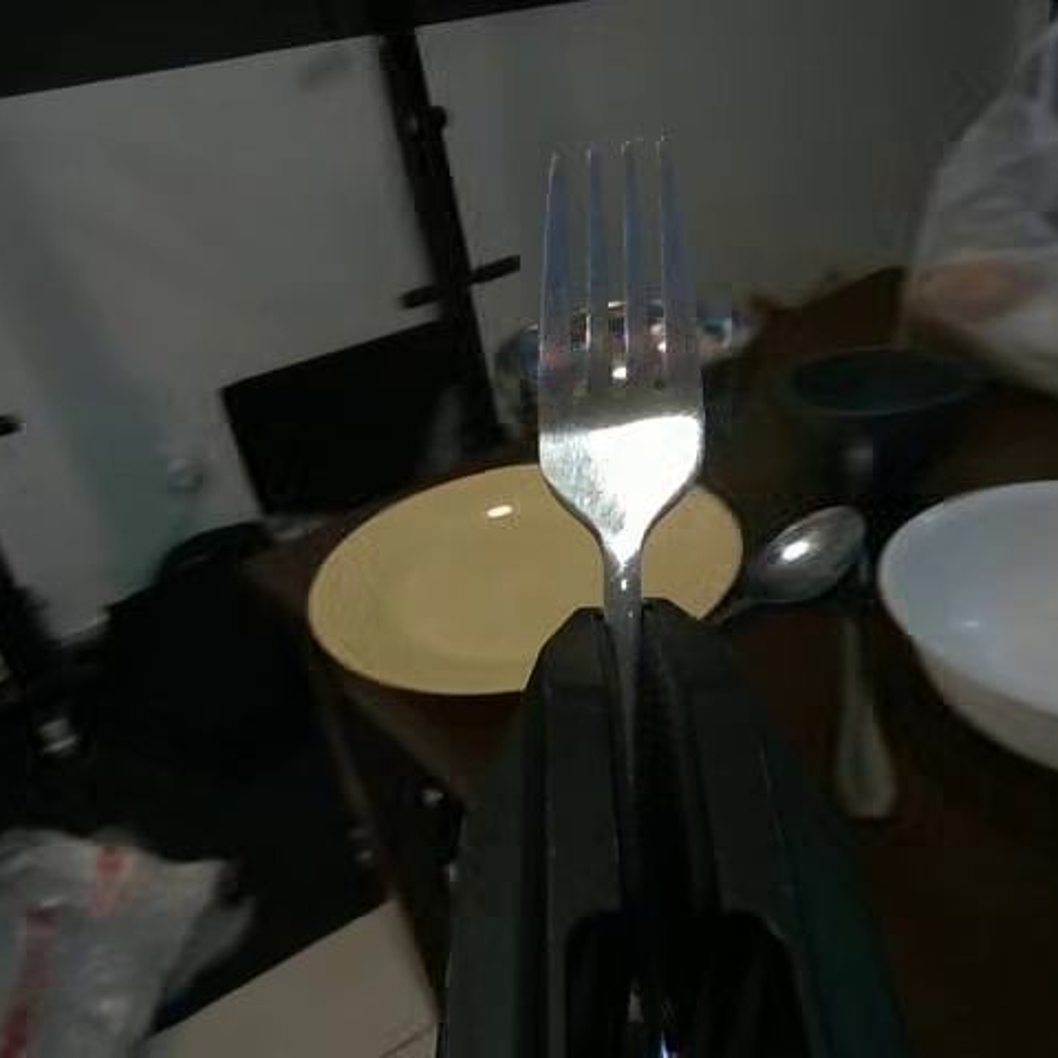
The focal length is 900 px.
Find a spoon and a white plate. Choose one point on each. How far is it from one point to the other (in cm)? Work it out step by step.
Spoon: pixel (812, 552), depth: about 37.8 cm
White plate: pixel (444, 596), depth: about 43.1 cm
Gap in the image plane: about 16.1 cm
Depth gap = 43.1 - 37.8 = 5.3 cm
Distance = sqrt(gap in the image plane^2 + depth gap^2) = sqrt(16.1^2 + 5.3^2) = 16.9 cm
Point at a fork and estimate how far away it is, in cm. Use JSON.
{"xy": [620, 397], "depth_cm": 12.6}
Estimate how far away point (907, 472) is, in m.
0.417
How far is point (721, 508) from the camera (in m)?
0.425
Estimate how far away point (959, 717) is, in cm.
30.4
